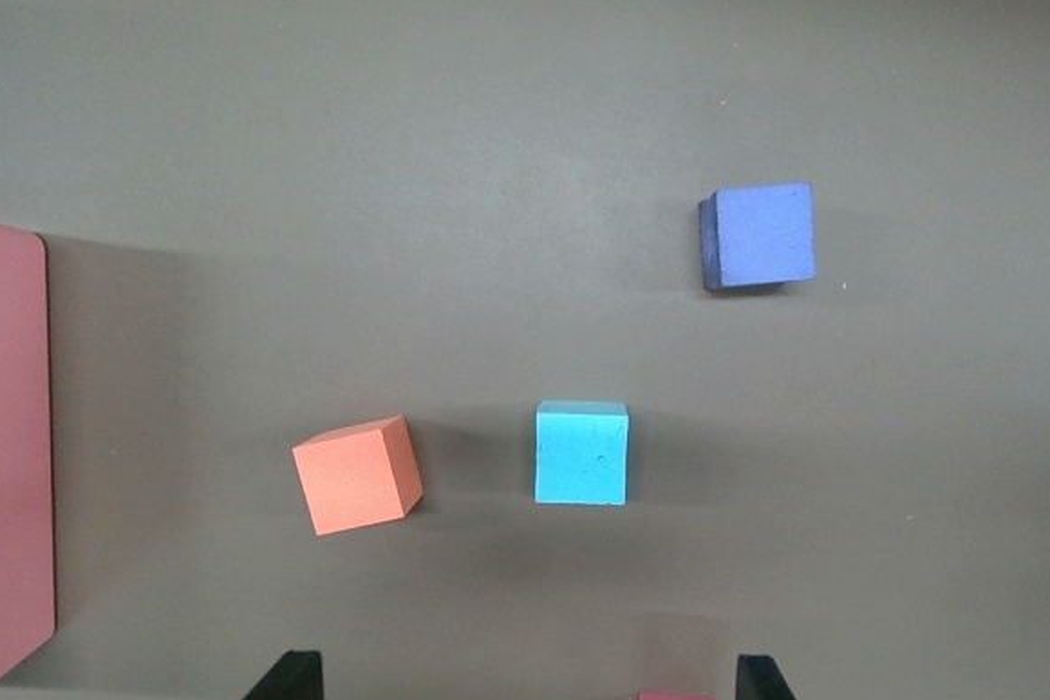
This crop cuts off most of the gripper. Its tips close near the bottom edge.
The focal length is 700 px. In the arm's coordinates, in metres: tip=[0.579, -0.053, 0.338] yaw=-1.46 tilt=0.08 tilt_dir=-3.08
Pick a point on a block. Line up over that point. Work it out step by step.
Block: pixel (360, 469)
Where the gripper would land: (562, 428)
Gap right in the picture ≈ -0.128 m
Gap up in the picture ≈ -0.024 m
Picture right, in the arm's axes = (cos(yaw), sin(yaw)) = (cos(-1.46), sin(-1.46)) = (0.111, -0.994)
Picture up, in the arm's axes = (-sin(yaw), cos(yaw)) = (0.994, 0.111)
Move = gap right * picture right + gap up * picture up = -0.128 * (0.111, -0.994) + (-0.024) * (0.994, 0.111) = (-0.038, 0.125) m
New position = tip + move = (0.579, -0.053) + (-0.038, 0.125) = (0.541, 0.072) m
Length of the move = sqrt((-0.038)^2 + 0.125^2) = 0.131 m
Already lined up (within 0.02 m)? 0.131 >= 0.02, so no
